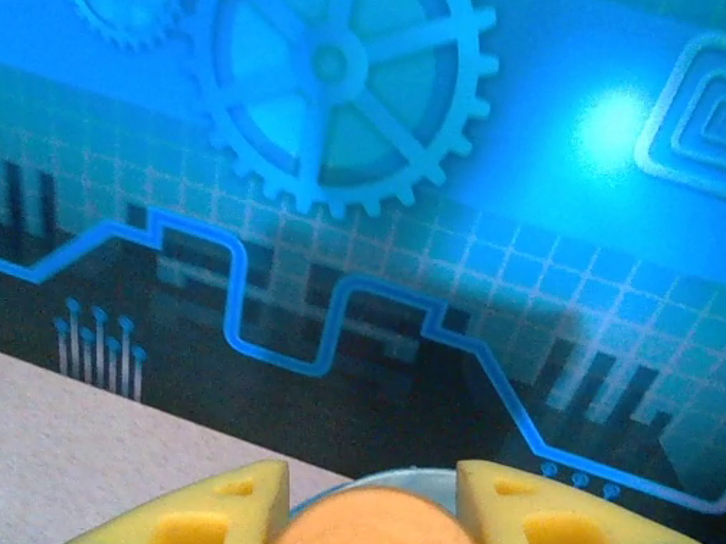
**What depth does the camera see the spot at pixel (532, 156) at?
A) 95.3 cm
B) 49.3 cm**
B

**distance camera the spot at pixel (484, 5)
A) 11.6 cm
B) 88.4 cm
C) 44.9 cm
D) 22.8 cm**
C

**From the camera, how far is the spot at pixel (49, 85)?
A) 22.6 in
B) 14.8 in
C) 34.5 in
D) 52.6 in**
A

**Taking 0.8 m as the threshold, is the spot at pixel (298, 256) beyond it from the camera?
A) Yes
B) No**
B

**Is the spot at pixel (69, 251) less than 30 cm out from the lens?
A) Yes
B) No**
B

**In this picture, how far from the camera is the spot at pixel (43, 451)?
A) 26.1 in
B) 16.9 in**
A

